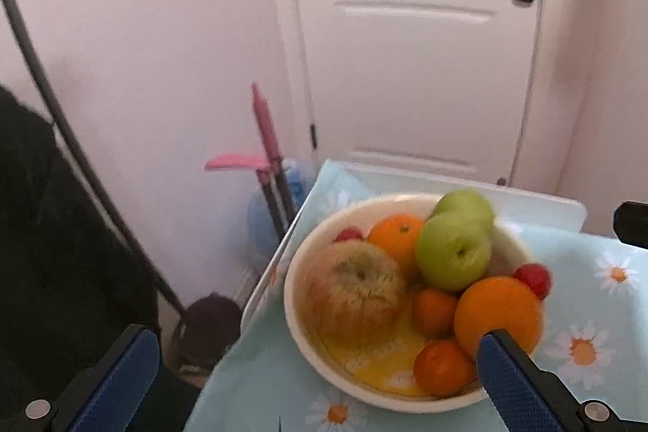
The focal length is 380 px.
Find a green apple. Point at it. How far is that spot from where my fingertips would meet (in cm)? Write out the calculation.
Where the fingertips would meet: pixel (319, 320), depth ≈ 13.1 cm
Green apple: pixel (453, 248), depth ≈ 23.4 cm
Forward = object depth − fingertip depth = 23.4 − 13.1 = 10.3 cm
Right of the fingertips ≈ 8.6 cm
Down from the fingertips ≈ -1.7 cm
Distance = √(forward² + right² + down²) = √(10.3² + 8.6² + (-1.7)²) = 13.5 cm
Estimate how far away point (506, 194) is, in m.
0.327
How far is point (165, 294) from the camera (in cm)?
54.1
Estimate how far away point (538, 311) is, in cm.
20.8
